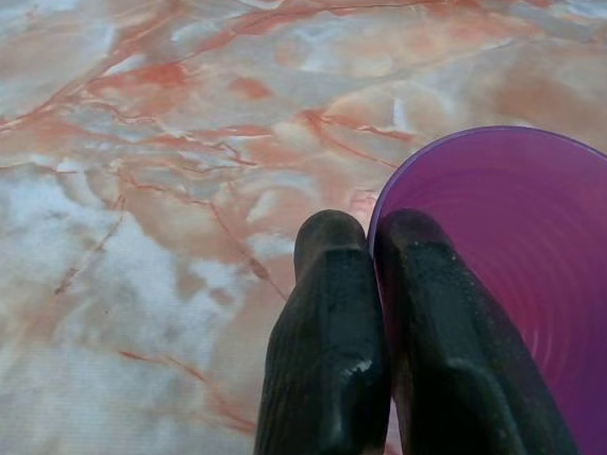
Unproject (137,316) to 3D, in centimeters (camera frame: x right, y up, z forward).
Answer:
(-6.7, -3.6, 17.5)

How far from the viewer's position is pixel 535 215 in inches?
5.14

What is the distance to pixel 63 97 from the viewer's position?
0.258 meters

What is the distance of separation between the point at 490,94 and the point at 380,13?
0.118 m

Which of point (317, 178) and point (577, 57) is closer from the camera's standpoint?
point (317, 178)

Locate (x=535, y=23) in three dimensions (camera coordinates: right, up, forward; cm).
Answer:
(18.4, 16.2, 34.2)

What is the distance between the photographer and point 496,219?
0.135 m

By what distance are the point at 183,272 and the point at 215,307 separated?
2.3 cm

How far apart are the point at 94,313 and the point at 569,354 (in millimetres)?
171

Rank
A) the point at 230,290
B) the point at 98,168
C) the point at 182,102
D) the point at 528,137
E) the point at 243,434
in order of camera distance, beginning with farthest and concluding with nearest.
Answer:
1. the point at 182,102
2. the point at 98,168
3. the point at 230,290
4. the point at 243,434
5. the point at 528,137

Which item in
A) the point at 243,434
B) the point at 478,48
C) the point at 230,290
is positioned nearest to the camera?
the point at 243,434

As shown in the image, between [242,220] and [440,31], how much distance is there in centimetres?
22.9

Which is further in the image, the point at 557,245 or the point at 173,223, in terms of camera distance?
the point at 173,223

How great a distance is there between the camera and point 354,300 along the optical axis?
0.064 metres

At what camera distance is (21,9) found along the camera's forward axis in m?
0.315

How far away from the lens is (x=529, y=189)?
0.415 ft

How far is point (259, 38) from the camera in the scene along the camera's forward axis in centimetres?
30.7

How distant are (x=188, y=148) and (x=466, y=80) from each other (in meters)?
0.188

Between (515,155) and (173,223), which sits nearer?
(515,155)

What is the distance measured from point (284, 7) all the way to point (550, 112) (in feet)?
0.679

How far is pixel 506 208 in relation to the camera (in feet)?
0.435

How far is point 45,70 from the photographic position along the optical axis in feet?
0.896

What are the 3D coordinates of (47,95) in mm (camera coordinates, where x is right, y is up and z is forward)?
(-154, 79, 259)
